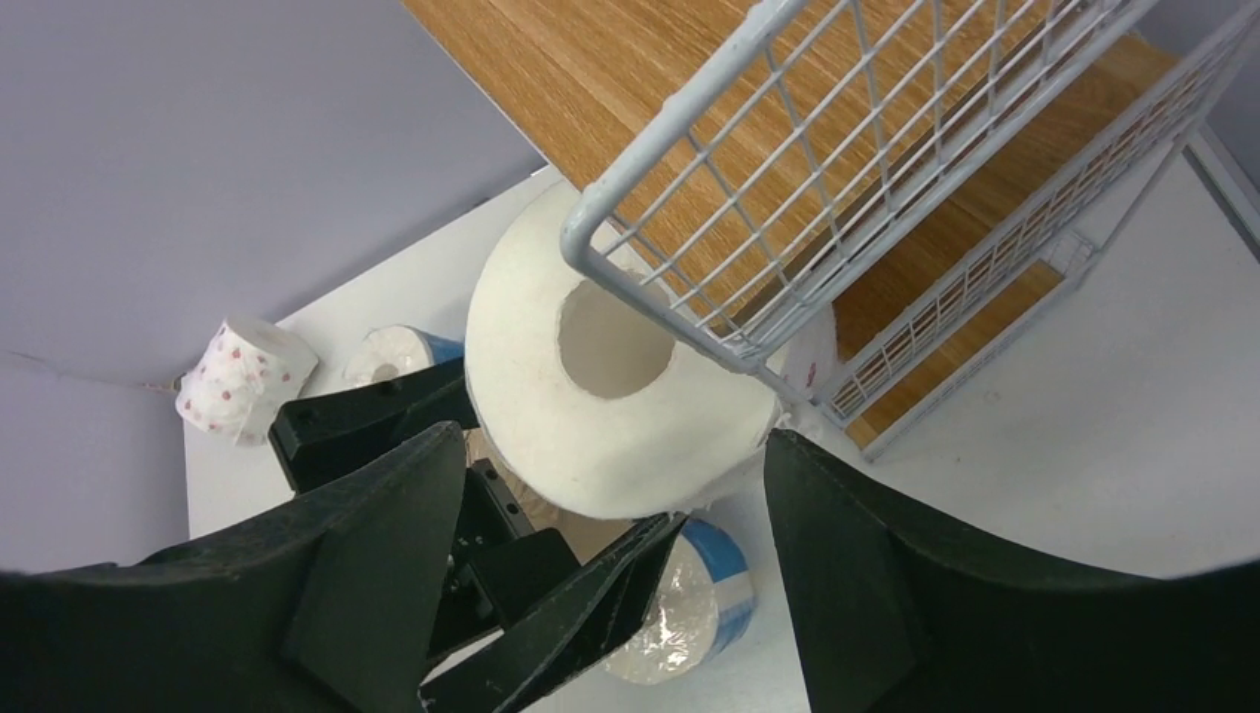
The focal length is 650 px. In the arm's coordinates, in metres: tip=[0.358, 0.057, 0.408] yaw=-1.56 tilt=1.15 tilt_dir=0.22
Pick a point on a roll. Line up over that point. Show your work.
Roll: at (596, 401)
Spot straight below the gripper: (669, 447)
Error right in the image ≈ -0.023 m
Error up in the image ≈ 0.014 m
Image right, in the arm's axes = (cos(yaw), sin(yaw)) = (cos(-1.56), sin(-1.56)) = (0.011, -1.000)
Image up, in the arm's axes = (-sin(yaw), cos(yaw)) = (1.000, 0.011)
Move = error right × image right + error up × image up = -0.023 × (0.011, -1.000) + 0.014 × (1.000, 0.011) = (0.014, 0.023) m
Target = tip + move = (0.358, 0.057) + (0.014, 0.023) = (0.372, 0.080) m
Distance to move = √(0.014² + 0.023²) = 0.027 m
Lined up already (within 0.02 m)? 0.027 ≥ 0.02, so no
